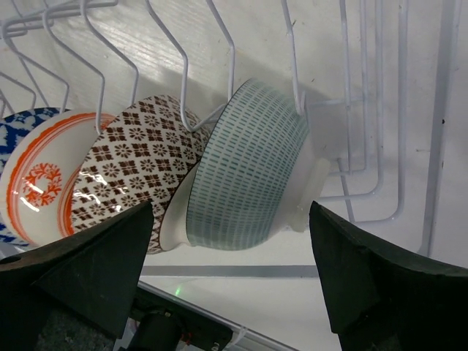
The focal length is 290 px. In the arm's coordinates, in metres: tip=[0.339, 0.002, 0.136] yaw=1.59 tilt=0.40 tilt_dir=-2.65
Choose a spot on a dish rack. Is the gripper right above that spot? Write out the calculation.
Dish rack: pixel (42, 17)
Spot straight below the gripper: (229, 209)
Offset right in the image ≈ -0.190 m
Offset up in the image ≈ 0.087 m
Image right, in the arm's axes = (cos(yaw), sin(yaw)) = (cos(1.59), sin(1.59)) = (-0.019, 1.000)
Image up, in the arm's axes = (-sin(yaw), cos(yaw)) = (-1.000, -0.019)
Move = offset right · image right + offset up · image up = -0.190 · (-0.019, 1.000) + 0.087 · (-1.000, -0.019) = (-0.083, -0.192) m
Goal = tip + move = (0.339, 0.002) + (-0.083, -0.192) = (0.256, -0.190) m
Distance to move = √((-0.083)² + (-0.192)²) = 0.209 m
Lined up (within 0.02 m)? 0.209 ≥ 0.02, so no
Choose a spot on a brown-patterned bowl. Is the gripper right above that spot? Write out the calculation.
Brown-patterned bowl: pixel (142, 157)
Spot straight below the gripper: (229, 209)
Offset right in the image ≈ -0.050 m
Offset up in the image ≈ 0.022 m
Image right, in the arm's axes = (cos(yaw), sin(yaw)) = (cos(1.59), sin(1.59)) = (-0.019, 1.000)
Image up, in the arm's axes = (-sin(yaw), cos(yaw)) = (-1.000, -0.019)
Move = offset right · image right + offset up · image up = -0.050 · (-0.019, 1.000) + 0.022 · (-1.000, -0.019) = (-0.021, -0.050) m
Goal = tip + move = (0.339, 0.002) + (-0.021, -0.050) = (0.318, -0.048) m
Distance to move = √((-0.021)² + (-0.050)²) = 0.054 m
Lined up (within 0.02 m)? 0.054 ≥ 0.02, so no
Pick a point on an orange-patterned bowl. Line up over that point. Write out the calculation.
Orange-patterned bowl: pixel (41, 168)
Spot straight below the gripper: (229, 209)
Offset right in the image ≈ -0.116 m
Offset up in the image ≈ 0.010 m
Image right, in the arm's axes = (cos(yaw), sin(yaw)) = (cos(1.59), sin(1.59)) = (-0.019, 1.000)
Image up, in the arm's axes = (-sin(yaw), cos(yaw)) = (-1.000, -0.019)
Move = offset right · image right + offset up · image up = -0.116 · (-0.019, 1.000) + 0.010 · (-1.000, -0.019) = (-0.008, -0.116) m
Goal = tip + move = (0.339, 0.002) + (-0.008, -0.116) = (0.331, -0.114) m
Distance to move = √((-0.008)² + (-0.116)²) = 0.116 m
Lined up before moving (within 0.02 m)? 0.116 ≥ 0.02, so no
